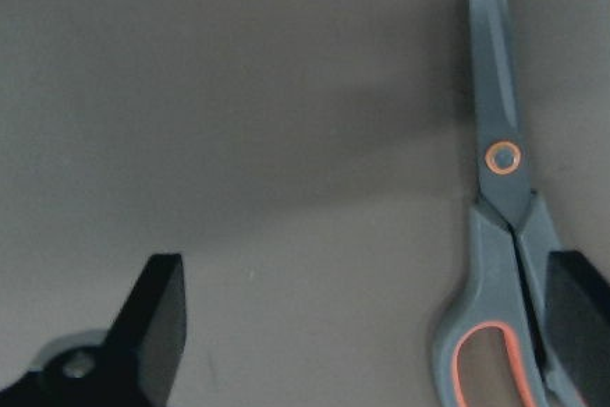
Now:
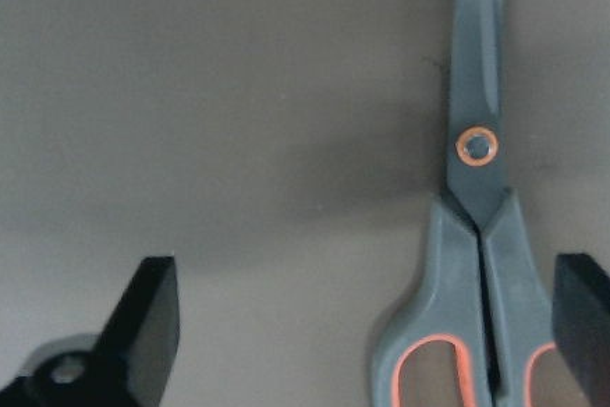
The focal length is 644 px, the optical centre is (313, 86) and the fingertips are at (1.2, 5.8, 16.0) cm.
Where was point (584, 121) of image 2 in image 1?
[592, 127]
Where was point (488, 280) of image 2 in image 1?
[525, 271]
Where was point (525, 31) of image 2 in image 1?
[533, 57]
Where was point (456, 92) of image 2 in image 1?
[480, 114]
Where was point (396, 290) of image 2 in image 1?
[447, 286]
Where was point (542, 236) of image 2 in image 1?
[567, 227]
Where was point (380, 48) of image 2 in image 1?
[412, 83]
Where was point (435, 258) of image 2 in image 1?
[477, 255]
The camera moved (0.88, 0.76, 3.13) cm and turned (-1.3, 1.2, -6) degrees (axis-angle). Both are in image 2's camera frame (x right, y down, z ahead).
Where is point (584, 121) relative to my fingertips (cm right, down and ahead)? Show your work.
In image 1: (592, 127)
Lens distortion: small
Corrected for the turn = (592, 127) rotated by (1.3, -1.2, 6) degrees = (571, 140)
Shift in y = 140 - 121 = 19 px
Pixels from centre = 140 - 86 = 54 px
Depth = (focal length * move down - pixels from centre * move ahead) / shift = (644 * 0.76 - 54 * 3.13) / 19 = (489.44 - 169.02) / 19 = 320.42 / 19 = 16.9 cm
Right of the camera = (x - centre x) * depth / focal length = (584 - 313) * 16.9 / 644 = 7.1 cm
Down from the camera = (y - centre y) * depth / focal length = (121 - 86) * 16.9 / 644 = 0.9 cm
From the fingertips = (right, down, depth) - fingertips = (7.1, 0.9, 16.9) - (1.2, 5.8, 16.0) = (5.9, -4.9, 0.9) cm
Between the fingers? no
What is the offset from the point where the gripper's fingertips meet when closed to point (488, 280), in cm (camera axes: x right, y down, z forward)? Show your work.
In image 1: (525, 271)
Lens distortion: small
Corrected for the turn = (525, 271) rotated by (1.3, -1.2, 6) degrees = (489, 274)
Shift in y = 274 - 280 = -6 px, too small to triangulate
Depth ≈ 17.7 cm
Right of the camera = (x - centre x) * depth / focal length = (488 - 313) * 17.7 / 644 = 4.8 cm
Down from the camera = (y - centre y) * depth / focal length = (280 - 86) * 17.7 / 644 = 5.3 cm
From the fingertips = (right, down, depth) - fingertips = (4.8, 5.3, 17.7) - (1.2, 5.8, 16.0) = (3.6, -0.5, 1.7) cm
Between the fingers? no
